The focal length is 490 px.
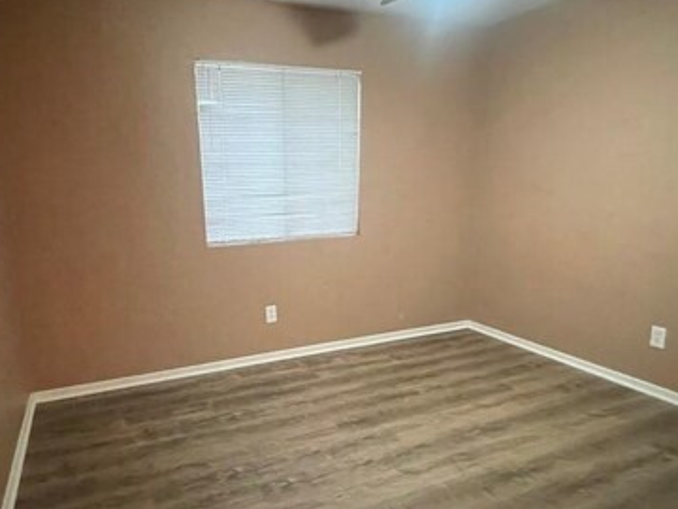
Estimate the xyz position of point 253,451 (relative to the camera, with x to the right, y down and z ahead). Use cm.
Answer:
(-42, 96, 227)

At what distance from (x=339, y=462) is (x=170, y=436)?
893 millimetres

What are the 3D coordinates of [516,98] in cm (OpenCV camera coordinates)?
(126, -110, 372)

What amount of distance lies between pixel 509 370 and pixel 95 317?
271 cm

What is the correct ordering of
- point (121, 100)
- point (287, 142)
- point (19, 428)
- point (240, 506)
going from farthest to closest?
1. point (287, 142)
2. point (121, 100)
3. point (19, 428)
4. point (240, 506)

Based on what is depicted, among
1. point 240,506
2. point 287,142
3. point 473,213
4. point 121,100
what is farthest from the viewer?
point 473,213

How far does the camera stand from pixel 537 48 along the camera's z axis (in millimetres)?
3541

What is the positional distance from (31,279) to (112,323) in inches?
20.2

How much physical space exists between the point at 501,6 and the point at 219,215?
2.31 m

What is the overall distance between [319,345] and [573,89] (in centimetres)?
240

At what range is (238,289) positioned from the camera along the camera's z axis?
3.27m

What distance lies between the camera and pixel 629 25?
2998 mm

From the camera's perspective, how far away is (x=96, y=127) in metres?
2.76

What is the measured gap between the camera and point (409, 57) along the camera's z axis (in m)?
3.71

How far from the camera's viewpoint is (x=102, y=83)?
2757mm

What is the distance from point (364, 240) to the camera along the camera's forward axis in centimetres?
371

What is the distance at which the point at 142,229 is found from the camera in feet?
9.64

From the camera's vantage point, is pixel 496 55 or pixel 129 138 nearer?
pixel 129 138

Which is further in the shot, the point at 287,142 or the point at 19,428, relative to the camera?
the point at 287,142

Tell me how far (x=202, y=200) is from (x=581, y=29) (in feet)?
8.50

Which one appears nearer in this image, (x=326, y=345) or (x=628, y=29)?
(x=628, y=29)

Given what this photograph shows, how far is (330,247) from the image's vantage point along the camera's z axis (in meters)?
3.58

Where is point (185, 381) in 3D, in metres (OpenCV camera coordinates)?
(-1.01, 0.84, 3.07)
